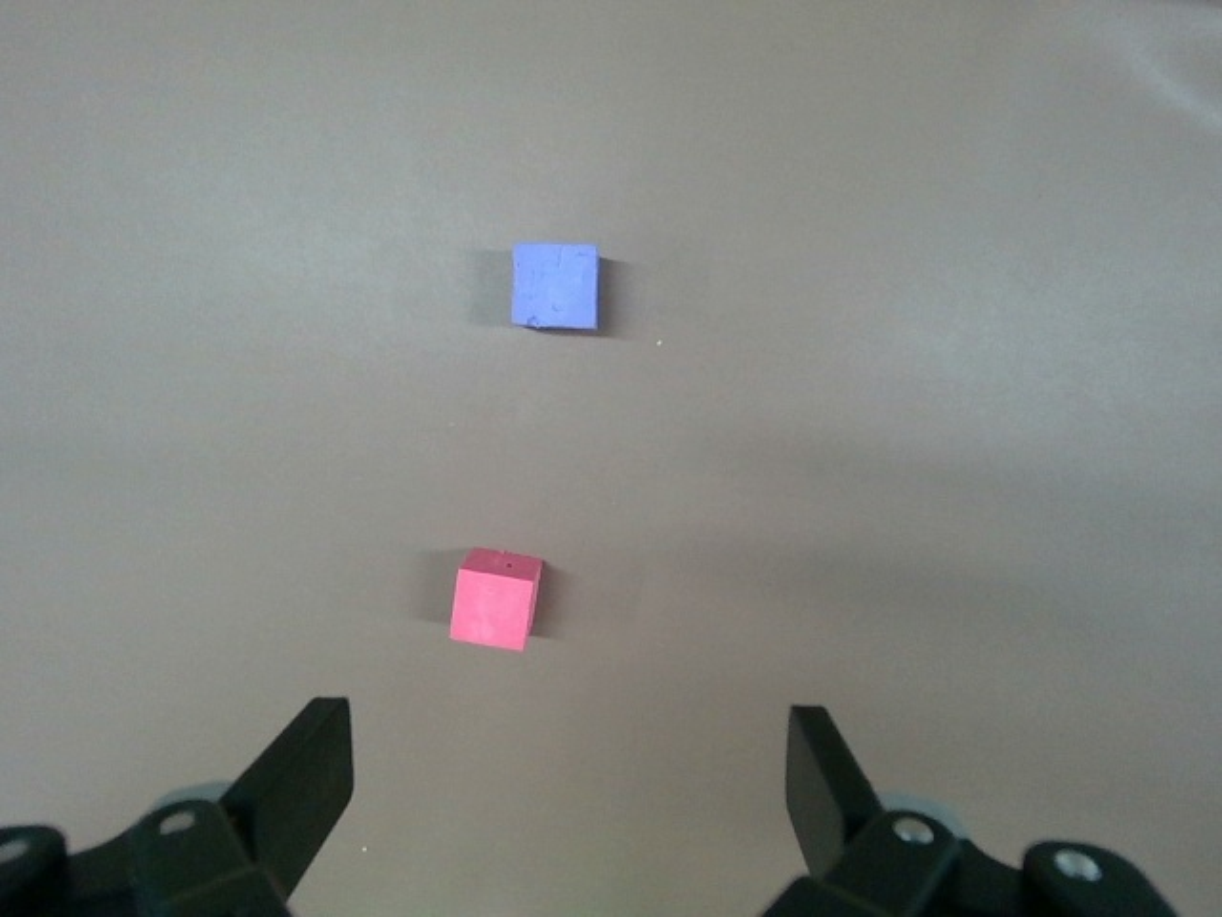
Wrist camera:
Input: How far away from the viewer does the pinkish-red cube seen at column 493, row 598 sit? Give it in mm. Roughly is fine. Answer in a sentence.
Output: The distance from the camera to the pinkish-red cube seen at column 493, row 598 is 579 millimeters.
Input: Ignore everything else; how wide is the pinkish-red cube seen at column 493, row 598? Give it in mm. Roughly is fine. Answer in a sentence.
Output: The pinkish-red cube seen at column 493, row 598 measures 66 millimeters across.
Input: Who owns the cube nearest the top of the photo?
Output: I can't tell who owns it from the photo.
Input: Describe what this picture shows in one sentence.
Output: A blue cube and a pink cube sit apart on a plain grey surface, with the two black fingers of a gripper reaching in from the bottom corners.
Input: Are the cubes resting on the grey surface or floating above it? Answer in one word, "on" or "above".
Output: On
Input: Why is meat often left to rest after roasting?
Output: Resting lets the juices settle back into the meat so fewer run out when it's cut.
